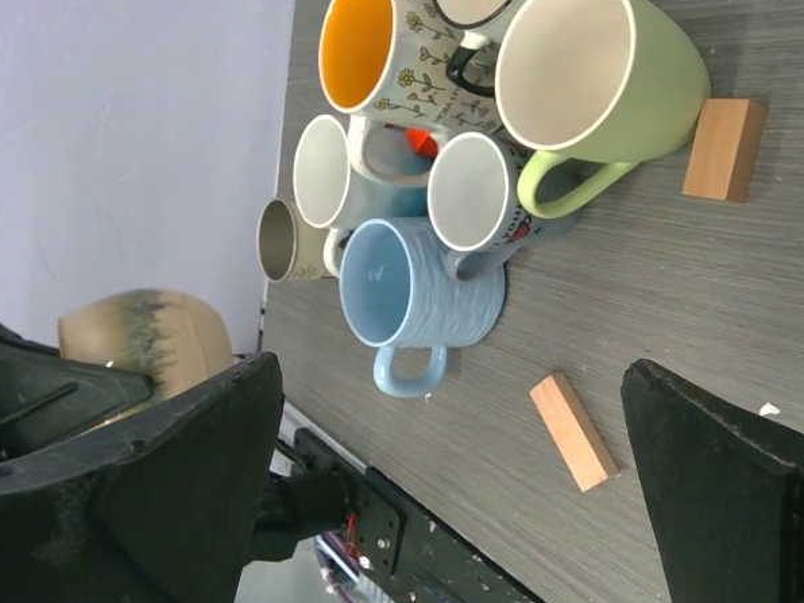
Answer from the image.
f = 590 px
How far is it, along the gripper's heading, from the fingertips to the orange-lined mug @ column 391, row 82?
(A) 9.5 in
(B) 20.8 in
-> A
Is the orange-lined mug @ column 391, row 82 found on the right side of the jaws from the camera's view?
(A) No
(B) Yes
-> A
